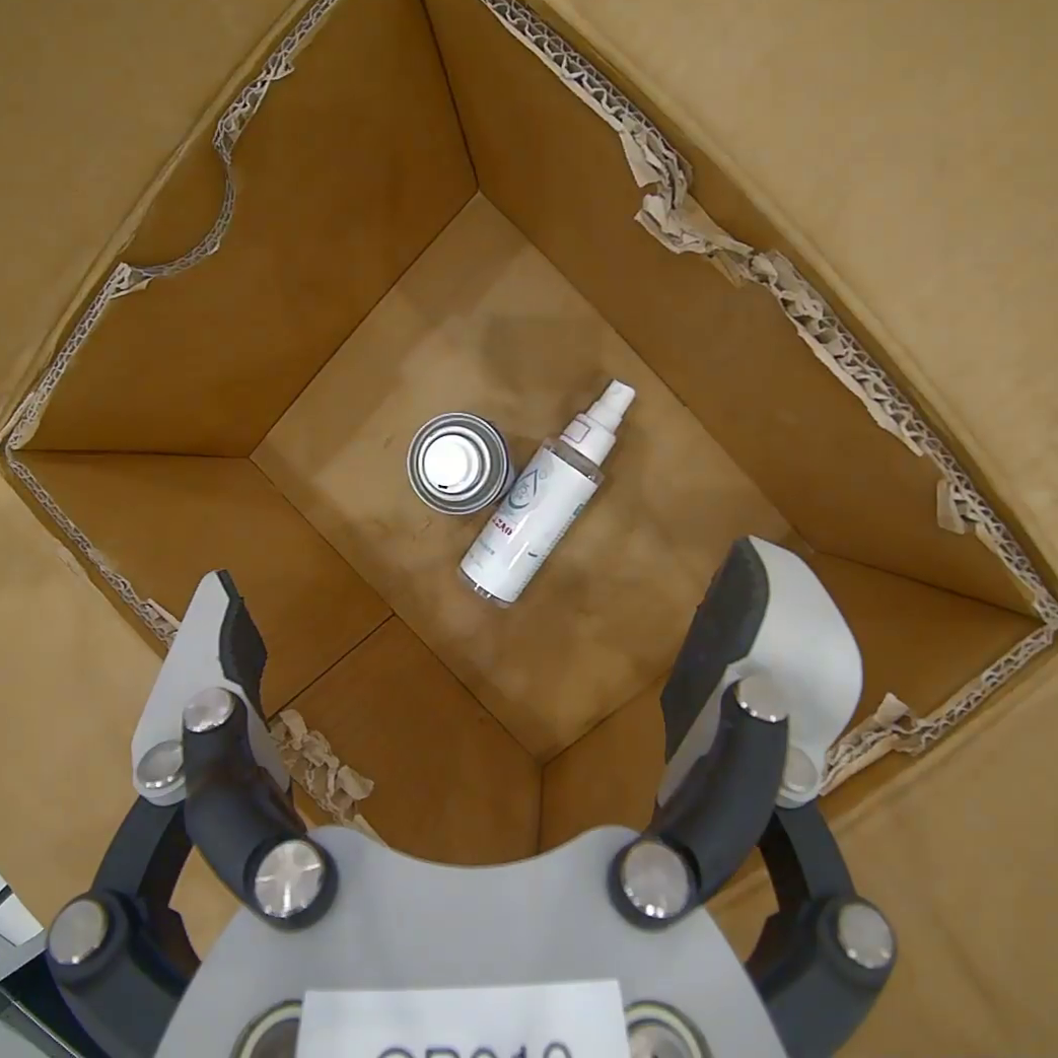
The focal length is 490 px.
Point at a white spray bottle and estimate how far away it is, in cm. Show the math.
Location: (557, 483)
Endpoints: (479, 593), (627, 385)
Size in the image = √((627 - 479)² + (593 - 385)²) = 255 px
Real size ≈ 14.1 cm
Depth = focal length · real size / size in the image = 490 · 14.1 / 255 = 27.1 cm
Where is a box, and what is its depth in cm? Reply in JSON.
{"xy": [197, 244], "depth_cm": 18.2}
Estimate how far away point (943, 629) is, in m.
0.168
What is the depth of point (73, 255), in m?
0.158
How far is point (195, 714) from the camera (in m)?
0.079
